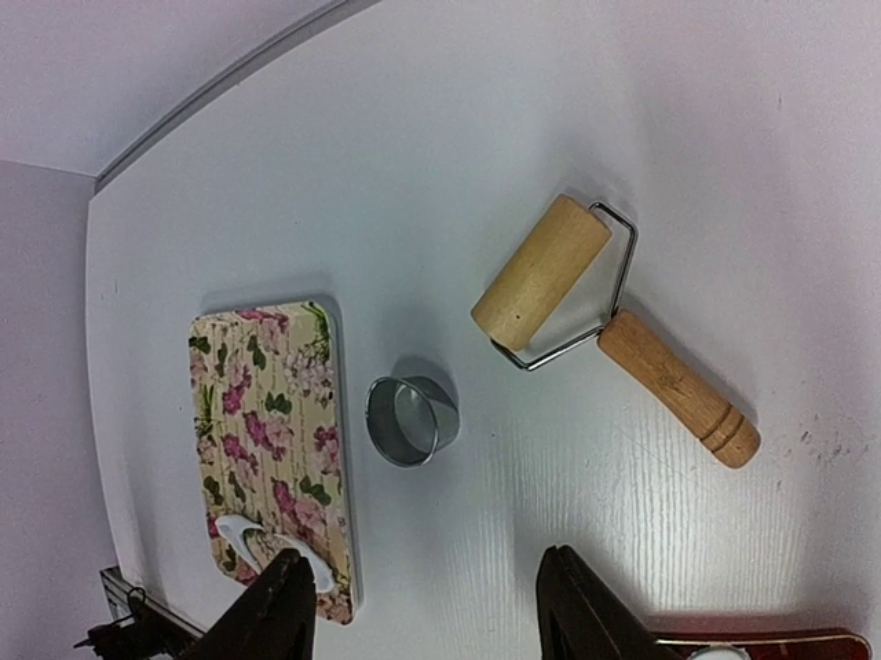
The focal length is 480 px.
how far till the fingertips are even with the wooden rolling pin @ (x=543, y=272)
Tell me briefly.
Looks like 18.8 cm.
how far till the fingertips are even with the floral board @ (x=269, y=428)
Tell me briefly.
Looks like 27.9 cm.
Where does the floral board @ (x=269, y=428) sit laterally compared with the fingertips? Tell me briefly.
Something like 15.5 cm to the left.
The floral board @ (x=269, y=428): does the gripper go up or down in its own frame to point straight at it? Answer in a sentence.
Go down.
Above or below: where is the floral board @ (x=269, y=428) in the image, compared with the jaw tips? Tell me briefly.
The floral board @ (x=269, y=428) appears above the jaw tips in the image.
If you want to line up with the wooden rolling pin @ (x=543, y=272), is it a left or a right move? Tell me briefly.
Should be right.
